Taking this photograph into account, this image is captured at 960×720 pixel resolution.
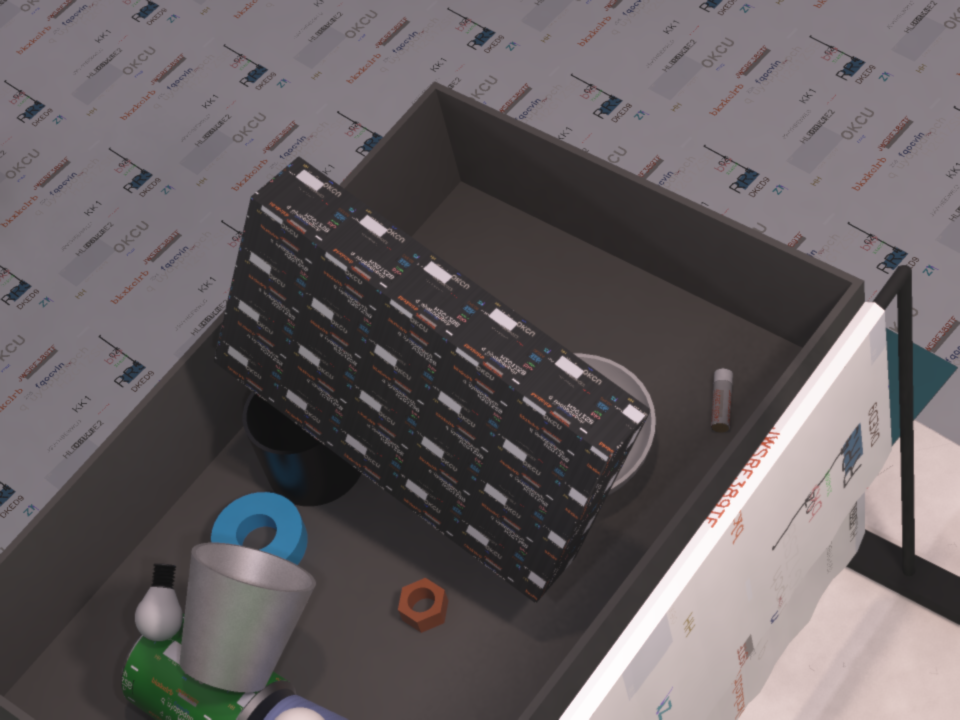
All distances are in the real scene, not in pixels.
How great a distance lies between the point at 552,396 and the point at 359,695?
314 mm

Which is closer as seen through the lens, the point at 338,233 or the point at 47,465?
the point at 338,233

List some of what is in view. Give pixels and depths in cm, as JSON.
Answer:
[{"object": "nut", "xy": [417, 595], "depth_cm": 160.9}, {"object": "bulb", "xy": [160, 606], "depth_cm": 152.6}]

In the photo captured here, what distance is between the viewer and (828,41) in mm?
2975

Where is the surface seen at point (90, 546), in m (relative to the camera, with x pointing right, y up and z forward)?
(-0.292, -0.140, 1.635)

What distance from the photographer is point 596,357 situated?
1663 millimetres

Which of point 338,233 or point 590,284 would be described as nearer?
point 338,233

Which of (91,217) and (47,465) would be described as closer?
(47,465)

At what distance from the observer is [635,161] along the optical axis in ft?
9.55

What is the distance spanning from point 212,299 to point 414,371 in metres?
1.49

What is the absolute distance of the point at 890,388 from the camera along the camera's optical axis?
165.6cm

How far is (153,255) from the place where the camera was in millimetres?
2958

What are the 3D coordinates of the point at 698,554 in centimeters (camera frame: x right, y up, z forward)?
(11.8, -10.5, 117.4)

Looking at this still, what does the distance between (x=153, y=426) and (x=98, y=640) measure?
16.7 centimetres

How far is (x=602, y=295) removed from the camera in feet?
5.74

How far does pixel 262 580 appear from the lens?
1530 millimetres

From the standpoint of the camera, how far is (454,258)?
179.6 cm

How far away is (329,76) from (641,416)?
69.91 inches
